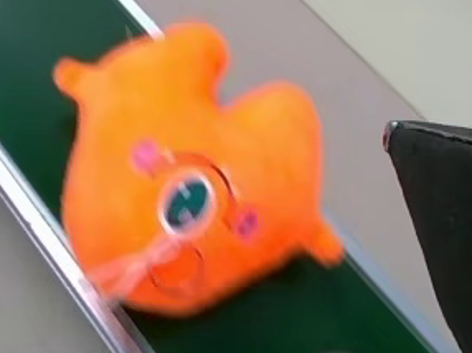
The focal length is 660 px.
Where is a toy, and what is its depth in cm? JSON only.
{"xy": [193, 192], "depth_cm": 19.1}
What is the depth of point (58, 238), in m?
0.222
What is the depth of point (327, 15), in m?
0.390
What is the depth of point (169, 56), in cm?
21.4
